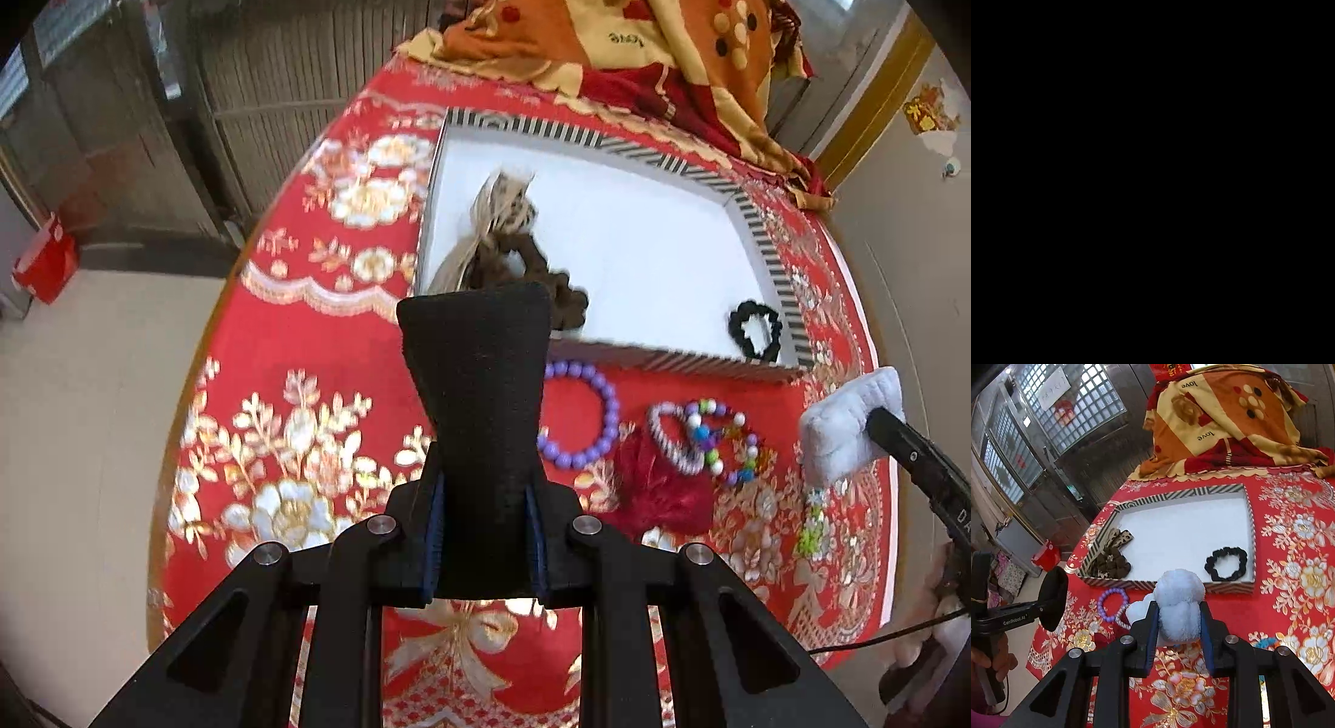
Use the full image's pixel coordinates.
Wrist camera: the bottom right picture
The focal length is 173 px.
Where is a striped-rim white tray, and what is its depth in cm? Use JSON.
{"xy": [1250, 515], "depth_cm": 26.3}
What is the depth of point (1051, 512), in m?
1.383
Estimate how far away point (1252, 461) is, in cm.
40.0
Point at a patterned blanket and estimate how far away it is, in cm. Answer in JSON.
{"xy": [1229, 420], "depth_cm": 38.4}
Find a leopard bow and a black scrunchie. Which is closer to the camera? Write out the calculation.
Leopard bow: pixel (1112, 565), depth ~ 31.3 cm
Black scrunchie: pixel (1225, 550), depth ~ 26.0 cm
Depths: 26.0 < 31.3
Closer: black scrunchie
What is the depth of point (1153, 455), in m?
0.617
